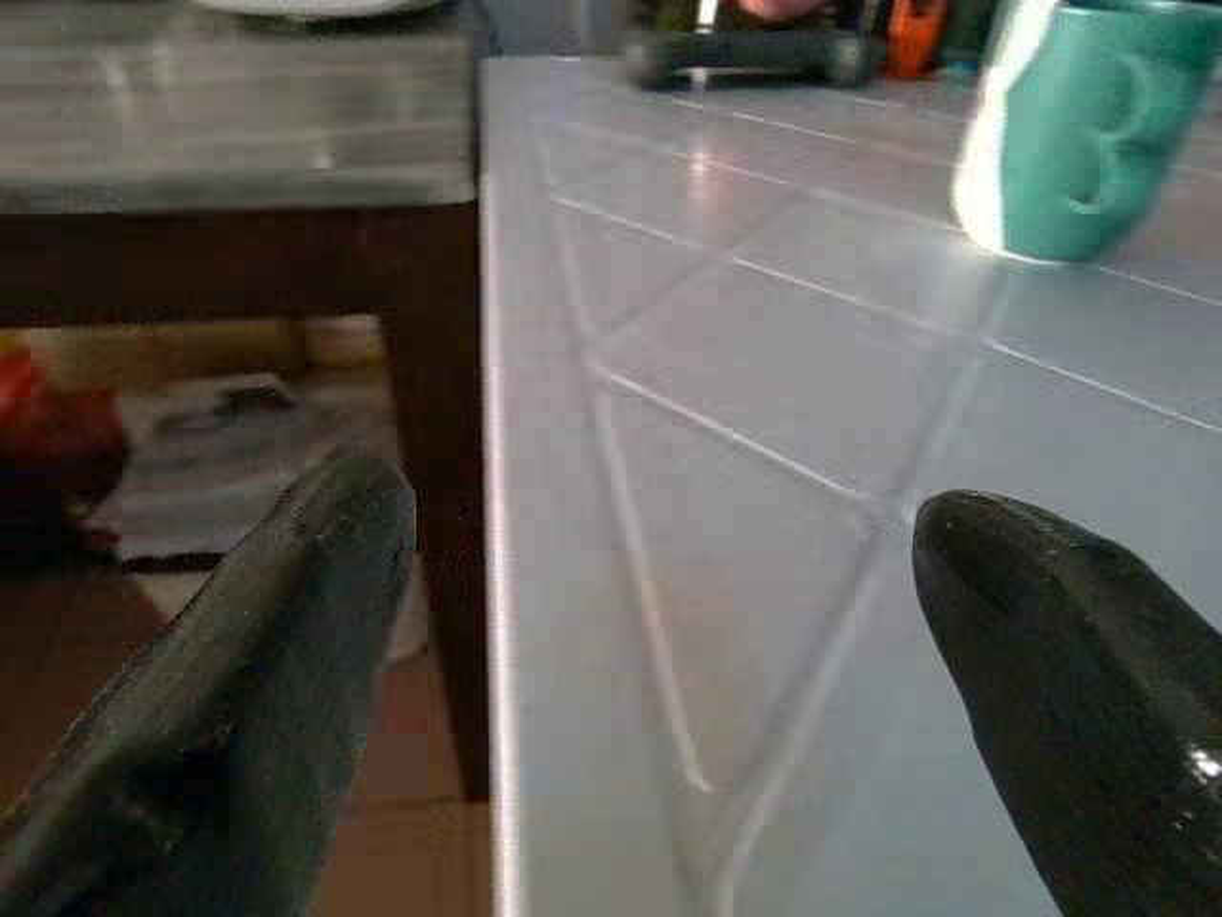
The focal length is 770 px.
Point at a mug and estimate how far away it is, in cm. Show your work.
Pixel: (1093, 86)
Edges: (981, 91), (1175, 151)
Size in the image = √((1175 − 981)² + (151 − 91)²) = 203 px
Physical size ≈ 7.3 cm
Depth = focal length × physical size ÷ size in the image = 770 × 7.3 ÷ 203 = 27.7 cm
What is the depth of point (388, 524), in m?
0.090
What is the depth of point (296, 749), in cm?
6.6
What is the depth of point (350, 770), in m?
0.080
